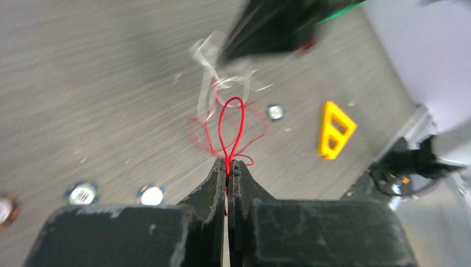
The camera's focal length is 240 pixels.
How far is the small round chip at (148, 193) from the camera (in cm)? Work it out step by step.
True size ≈ 3.9 cm
Edge pixels: (137, 193), (165, 195)
Size in pixels = √((165 − 137)² + (195 − 193)²) = 28 px
Depth = focal length × true size / size in pixels = 240 × 3.9 / 28 = 33.4 cm
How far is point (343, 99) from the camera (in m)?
0.603
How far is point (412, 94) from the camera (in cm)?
78.7
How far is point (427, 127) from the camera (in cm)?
76.4
